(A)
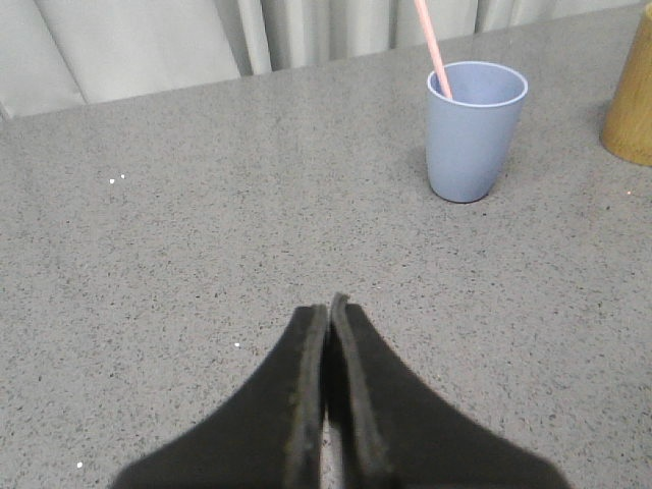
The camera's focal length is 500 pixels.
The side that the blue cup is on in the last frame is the right.
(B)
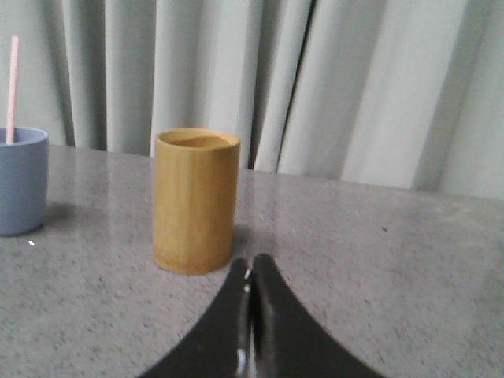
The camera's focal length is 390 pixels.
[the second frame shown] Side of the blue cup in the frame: left.
